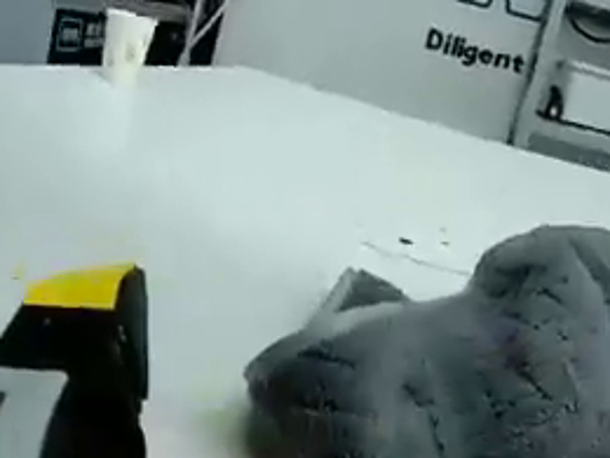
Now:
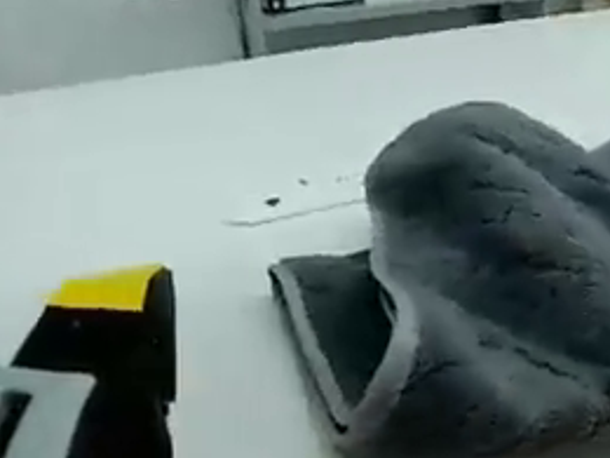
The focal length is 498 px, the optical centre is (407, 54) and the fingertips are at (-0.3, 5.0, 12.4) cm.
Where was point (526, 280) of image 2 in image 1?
[504, 380]
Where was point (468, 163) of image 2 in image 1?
[553, 270]
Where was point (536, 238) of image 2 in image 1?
[543, 351]
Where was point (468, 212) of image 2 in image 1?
[522, 310]
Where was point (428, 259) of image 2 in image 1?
[452, 328]
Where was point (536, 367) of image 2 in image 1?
[431, 440]
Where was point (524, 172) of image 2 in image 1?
[594, 301]
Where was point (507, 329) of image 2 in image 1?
[444, 395]
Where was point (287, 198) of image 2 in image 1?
[420, 246]
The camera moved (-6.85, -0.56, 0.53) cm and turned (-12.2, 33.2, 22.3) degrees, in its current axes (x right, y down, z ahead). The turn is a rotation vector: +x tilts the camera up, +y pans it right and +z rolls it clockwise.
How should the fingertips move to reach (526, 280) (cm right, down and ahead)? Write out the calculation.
In image 1: (504, 380)
Lens distortion: too large to triangulate
Estimated depth ~ 16.6 cm
Right of the camera ~ 4.4 cm
Down from the camera ~ 8.3 cm
Offset = (right, down, depth) - fingertips = (4.4, 8.3, 16.6) - (-0.3, 5.0, 12.4) = (4.7, 3.3, 4.2) cm
Between the fingers? no
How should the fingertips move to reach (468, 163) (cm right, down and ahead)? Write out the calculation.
In image 1: (553, 270)
Lens distortion: too large to triangulate
Estimated depth ~ 21.4 cm
Right of the camera = (x - centre x) * depth / focal length = (468 - 407) * 21.4 / 498 = 2.6 cm
Down from the camera = (y - centre y) * depth / focal length = (163 - 54) * 21.4 / 498 = 4.7 cm
Offset = (right, down, depth) - fingertips = (2.6, 4.7, 21.4) - (-0.3, 5.0, 12.4) = (2.9, -0.3, 9.0) cm
Between the fingers? no
